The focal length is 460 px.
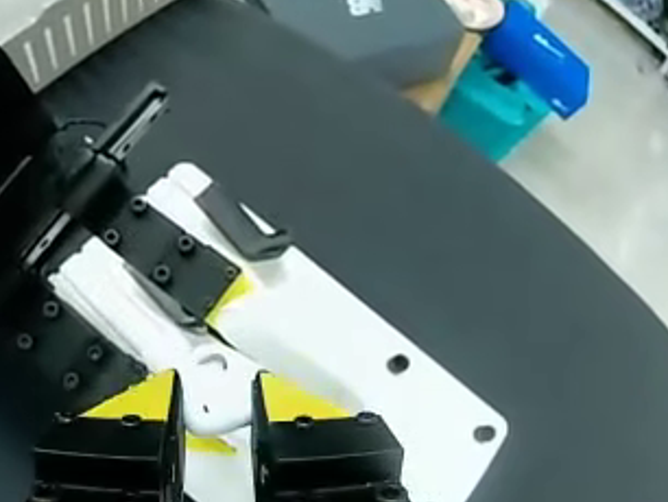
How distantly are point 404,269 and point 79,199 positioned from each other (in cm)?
24.0

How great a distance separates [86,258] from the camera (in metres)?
0.262

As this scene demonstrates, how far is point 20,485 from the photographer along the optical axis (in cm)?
20.3

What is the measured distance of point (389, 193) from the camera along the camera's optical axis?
1.152 ft

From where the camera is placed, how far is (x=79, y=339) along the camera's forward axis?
125mm

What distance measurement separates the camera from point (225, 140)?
33.4 cm

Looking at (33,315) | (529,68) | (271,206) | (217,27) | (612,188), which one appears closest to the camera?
(33,315)

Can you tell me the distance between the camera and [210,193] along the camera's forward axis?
0.274 metres

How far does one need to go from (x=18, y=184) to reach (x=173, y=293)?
0.064 meters

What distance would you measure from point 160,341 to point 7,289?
0.142 meters

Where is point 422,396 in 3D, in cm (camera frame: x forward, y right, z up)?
(28.5, 6.0, -9.3)

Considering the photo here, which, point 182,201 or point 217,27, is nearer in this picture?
point 182,201

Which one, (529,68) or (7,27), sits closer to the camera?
(7,27)

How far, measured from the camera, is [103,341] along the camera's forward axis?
12.7 cm

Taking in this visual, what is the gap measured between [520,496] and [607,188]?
169.5cm

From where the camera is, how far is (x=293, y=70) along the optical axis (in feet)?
1.251

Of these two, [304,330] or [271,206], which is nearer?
[304,330]

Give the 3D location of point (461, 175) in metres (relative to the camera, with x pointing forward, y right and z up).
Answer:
(0.378, 0.110, 0.060)

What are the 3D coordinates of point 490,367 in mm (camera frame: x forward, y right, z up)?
(314, 116, -84)

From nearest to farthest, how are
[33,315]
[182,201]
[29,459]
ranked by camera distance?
[33,315]
[29,459]
[182,201]

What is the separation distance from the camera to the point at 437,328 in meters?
0.316

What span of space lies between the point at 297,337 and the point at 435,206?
15.4 cm

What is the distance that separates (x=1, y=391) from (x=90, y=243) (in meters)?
0.116
